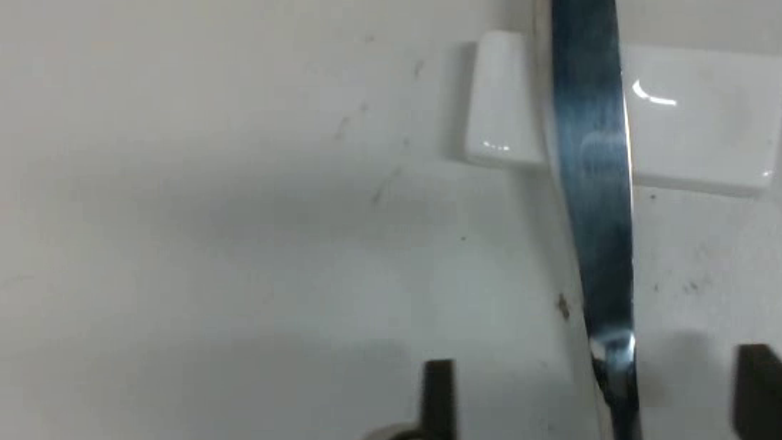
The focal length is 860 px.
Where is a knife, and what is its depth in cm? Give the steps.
Location: (594, 163)
Opposite edges: (572, 241), (633, 235)
Apparent size = √((633 − 572)² + (241 − 235)²) = 61 px
Actual size ≈ 1.5 cm
Depth = focal length × actual size ÷ apparent size = 860 × 1.5 ÷ 61 = 21.1 cm
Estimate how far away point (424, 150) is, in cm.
22.9
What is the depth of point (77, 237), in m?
0.242
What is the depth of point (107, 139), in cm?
24.0
